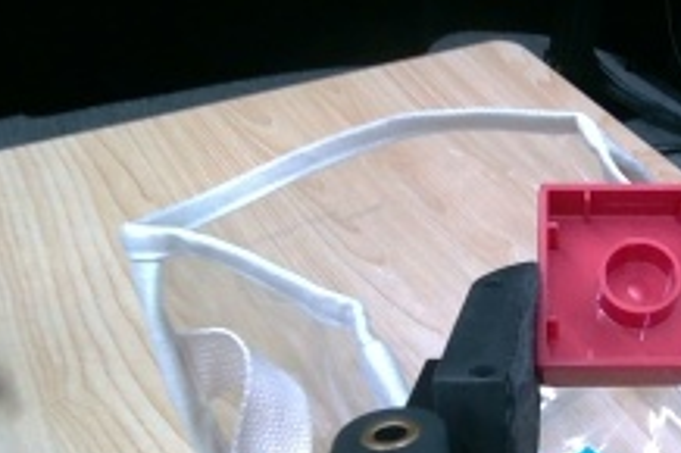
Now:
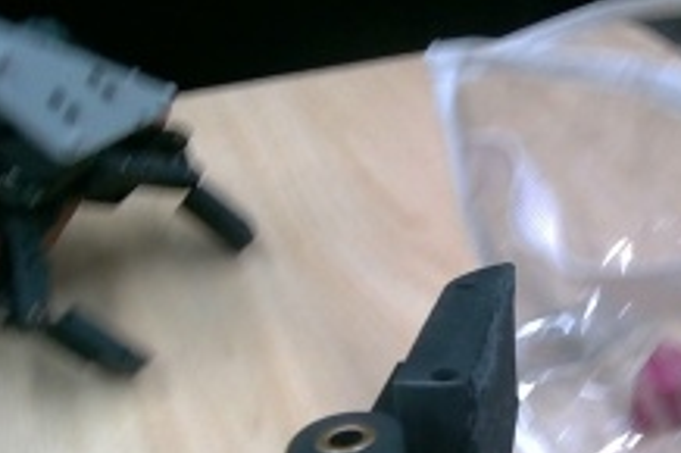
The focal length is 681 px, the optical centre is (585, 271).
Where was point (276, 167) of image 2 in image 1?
[46, 264]
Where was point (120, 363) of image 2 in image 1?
out of view
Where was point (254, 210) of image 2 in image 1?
[7, 332]
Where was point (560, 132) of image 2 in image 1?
[298, 335]
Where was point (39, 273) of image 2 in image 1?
out of view
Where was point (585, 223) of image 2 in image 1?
hidden
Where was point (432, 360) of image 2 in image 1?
on the gripper
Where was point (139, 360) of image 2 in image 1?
out of view
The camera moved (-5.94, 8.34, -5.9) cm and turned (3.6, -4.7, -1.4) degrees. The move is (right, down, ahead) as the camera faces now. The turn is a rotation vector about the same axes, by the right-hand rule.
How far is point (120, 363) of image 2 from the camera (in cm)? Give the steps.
In image 1: out of view, so can't triangulate
Estimated depth ≈ 30.1 cm
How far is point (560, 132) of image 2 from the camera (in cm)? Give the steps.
In image 1: (298, 335)
Lens distortion: small
With the camera's turn undone = (298, 335) rotated by (-3.6, 4.7, 1.4) degrees = (358, 370)
Shift in y = 370 - 132 = 238 px
Pixels from centre = 370 - 271 = 99 px
Depth = (focal length · move down - pixels from centre · move ahead) / shift = (681 · 8.34 - 99 · (-5.9)) / 238 = (5679.54 - (-584.1)) / 238 = 6263.64 / 238 = 26.3 cm
